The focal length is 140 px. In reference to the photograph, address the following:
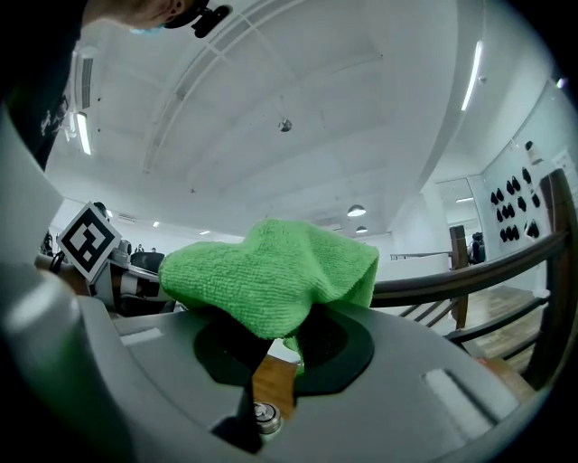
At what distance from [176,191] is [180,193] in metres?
0.137

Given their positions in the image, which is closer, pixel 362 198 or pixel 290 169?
pixel 290 169

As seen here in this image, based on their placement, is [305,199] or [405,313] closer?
[405,313]

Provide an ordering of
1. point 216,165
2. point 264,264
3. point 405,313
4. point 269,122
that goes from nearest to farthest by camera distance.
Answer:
point 264,264
point 405,313
point 269,122
point 216,165

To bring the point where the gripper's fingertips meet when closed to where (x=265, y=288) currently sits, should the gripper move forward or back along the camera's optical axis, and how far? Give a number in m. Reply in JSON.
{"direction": "back", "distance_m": 0.041}

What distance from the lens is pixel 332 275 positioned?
0.273ft

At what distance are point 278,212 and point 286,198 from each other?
3.328 feet

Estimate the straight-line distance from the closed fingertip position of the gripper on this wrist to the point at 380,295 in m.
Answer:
0.395

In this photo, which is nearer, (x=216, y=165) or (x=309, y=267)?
(x=309, y=267)

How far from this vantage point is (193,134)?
85.56 inches

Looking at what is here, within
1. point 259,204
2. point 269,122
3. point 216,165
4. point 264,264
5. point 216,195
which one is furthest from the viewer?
point 259,204

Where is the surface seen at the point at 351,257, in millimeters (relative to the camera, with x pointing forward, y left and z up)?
(91, -44, -22)

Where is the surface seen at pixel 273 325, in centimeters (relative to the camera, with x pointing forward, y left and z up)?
(6.0, 0.9, -5.1)

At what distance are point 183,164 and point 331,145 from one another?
3690 mm

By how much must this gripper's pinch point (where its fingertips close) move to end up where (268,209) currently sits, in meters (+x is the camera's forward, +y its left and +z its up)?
(5.124, 0.817, 0.701)

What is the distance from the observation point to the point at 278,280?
0.226ft

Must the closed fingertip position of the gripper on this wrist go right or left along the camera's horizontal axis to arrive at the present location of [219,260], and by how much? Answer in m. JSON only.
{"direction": "left", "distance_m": 0.032}

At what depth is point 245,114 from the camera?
6.584 ft

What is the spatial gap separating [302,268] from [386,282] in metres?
0.429

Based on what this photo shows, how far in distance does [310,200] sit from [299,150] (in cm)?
202.6

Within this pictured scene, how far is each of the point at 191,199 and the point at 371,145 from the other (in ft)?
16.914

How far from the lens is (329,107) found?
192.3 cm

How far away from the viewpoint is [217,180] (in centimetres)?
358.9

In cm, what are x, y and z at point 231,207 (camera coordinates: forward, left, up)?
(474.9, 213.3, 67.6)

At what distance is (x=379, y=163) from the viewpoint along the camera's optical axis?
3.062m

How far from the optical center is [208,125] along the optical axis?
2.075 metres

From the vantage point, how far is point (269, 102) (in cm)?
184.1
